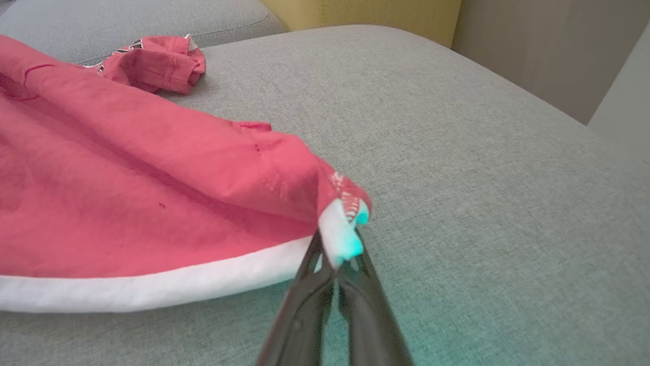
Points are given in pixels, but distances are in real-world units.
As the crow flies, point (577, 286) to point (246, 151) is 6.3 inches.
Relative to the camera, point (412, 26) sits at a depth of 22.3 inches.
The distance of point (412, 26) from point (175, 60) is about 18.5 inches.
